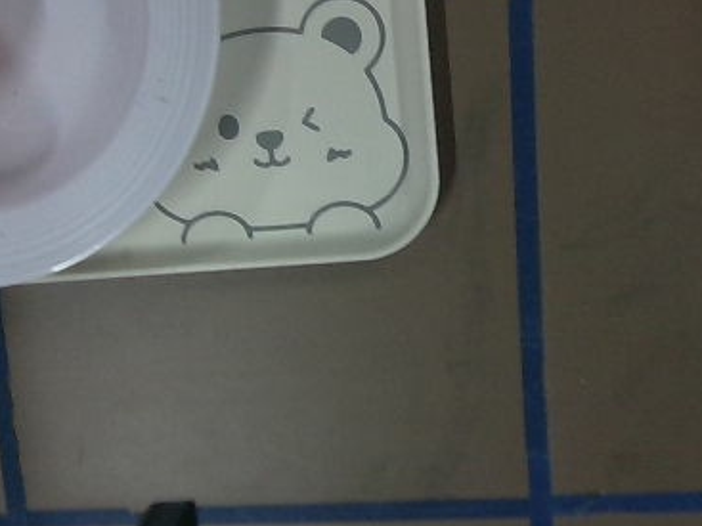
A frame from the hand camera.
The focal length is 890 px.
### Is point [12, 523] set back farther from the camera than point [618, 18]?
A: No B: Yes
B

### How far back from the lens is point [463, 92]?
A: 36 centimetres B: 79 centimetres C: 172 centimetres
A

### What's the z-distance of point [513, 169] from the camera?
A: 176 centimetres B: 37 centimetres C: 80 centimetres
B

